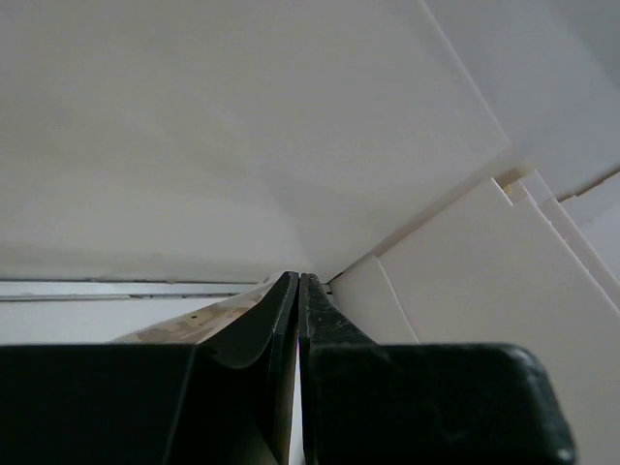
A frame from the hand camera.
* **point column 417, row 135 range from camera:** 58.2 cm
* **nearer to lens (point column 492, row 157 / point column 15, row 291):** Point column 15, row 291
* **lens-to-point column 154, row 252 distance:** 57.8 cm
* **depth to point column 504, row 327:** 76.8 cm
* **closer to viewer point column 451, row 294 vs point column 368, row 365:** Point column 368, row 365
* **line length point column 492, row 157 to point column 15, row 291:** 83.6 cm
